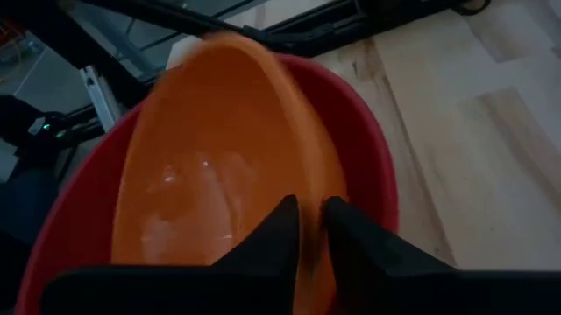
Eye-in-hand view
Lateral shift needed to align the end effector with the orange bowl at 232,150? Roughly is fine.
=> Left 2 in.
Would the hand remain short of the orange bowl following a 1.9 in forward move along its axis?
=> Yes.
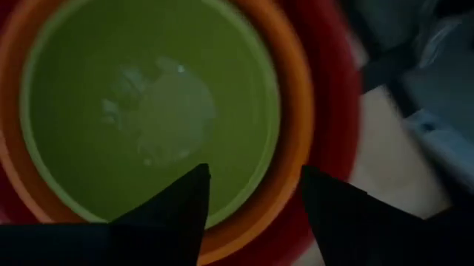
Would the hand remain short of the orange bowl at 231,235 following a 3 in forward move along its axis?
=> No.
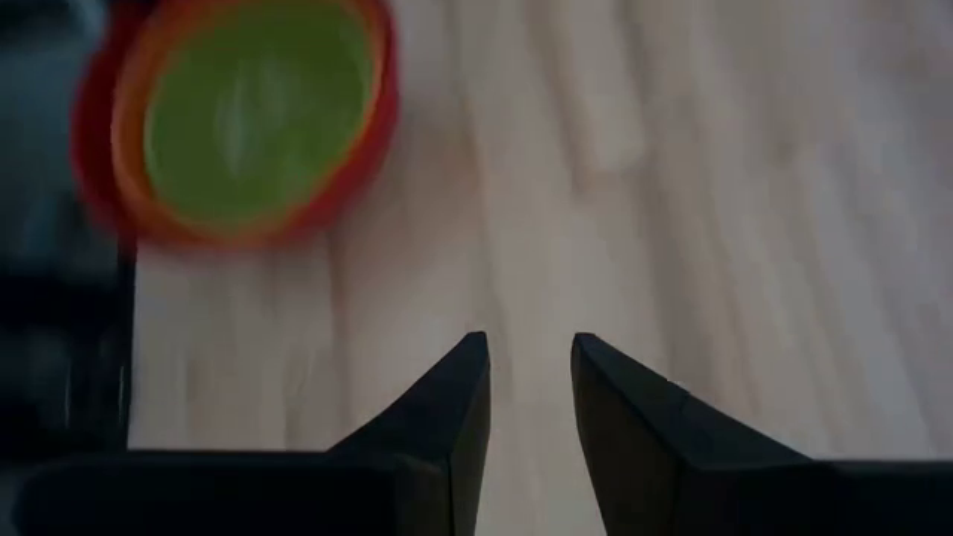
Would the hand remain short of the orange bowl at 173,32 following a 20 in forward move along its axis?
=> No.
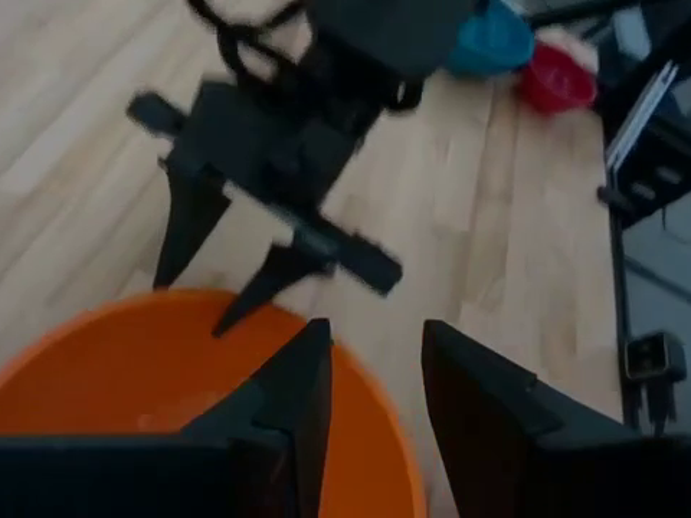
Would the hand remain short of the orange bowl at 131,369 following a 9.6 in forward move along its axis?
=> No.
